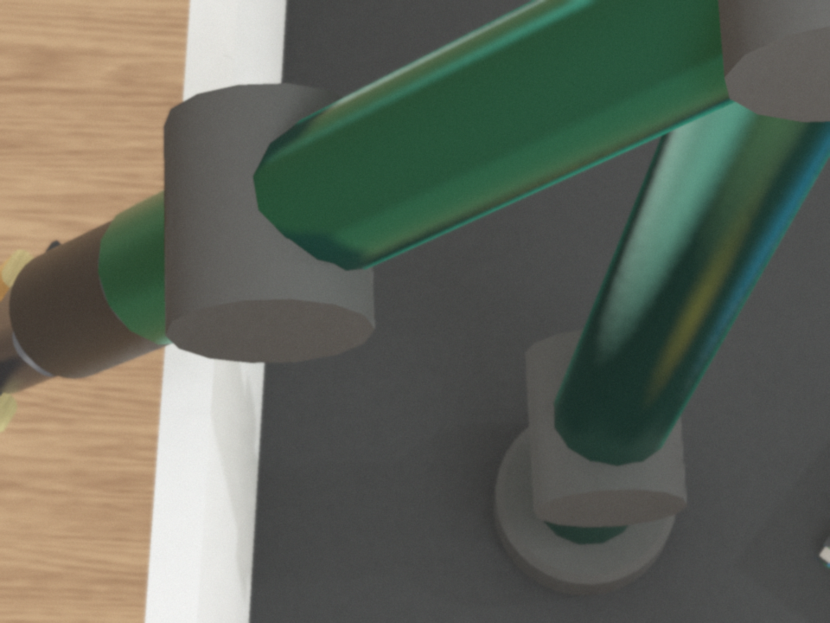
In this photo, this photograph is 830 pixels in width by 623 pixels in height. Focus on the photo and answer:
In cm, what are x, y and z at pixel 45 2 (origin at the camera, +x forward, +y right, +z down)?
(233.5, -32.8, -27.4)

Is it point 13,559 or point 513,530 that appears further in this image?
point 13,559

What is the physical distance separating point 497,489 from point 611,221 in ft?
0.567

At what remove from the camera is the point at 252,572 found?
1.360 meters

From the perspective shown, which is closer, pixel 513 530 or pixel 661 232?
pixel 661 232

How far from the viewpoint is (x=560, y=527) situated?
1.313m

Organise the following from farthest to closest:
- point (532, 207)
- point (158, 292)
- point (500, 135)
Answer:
point (532, 207), point (158, 292), point (500, 135)

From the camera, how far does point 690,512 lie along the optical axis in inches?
54.02

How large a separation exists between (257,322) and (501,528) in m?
0.482

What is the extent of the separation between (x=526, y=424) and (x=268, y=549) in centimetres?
15.1

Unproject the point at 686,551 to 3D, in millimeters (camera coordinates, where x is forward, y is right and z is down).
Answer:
(1365, 141, 125)

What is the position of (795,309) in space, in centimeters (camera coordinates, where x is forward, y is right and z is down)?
(140.8, 20.4, -0.1)

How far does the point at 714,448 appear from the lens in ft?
4.538

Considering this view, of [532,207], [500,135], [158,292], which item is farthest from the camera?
[532,207]

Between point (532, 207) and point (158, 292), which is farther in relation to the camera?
point (532, 207)

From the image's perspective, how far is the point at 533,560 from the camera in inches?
52.34

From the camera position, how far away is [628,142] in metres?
0.798

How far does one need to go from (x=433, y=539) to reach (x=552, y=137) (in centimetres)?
59.4

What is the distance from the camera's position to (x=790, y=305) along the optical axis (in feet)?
4.621

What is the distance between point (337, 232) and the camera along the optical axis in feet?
2.807

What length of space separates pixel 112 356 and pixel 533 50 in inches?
10.00

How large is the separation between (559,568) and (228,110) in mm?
506

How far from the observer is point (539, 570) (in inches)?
52.42
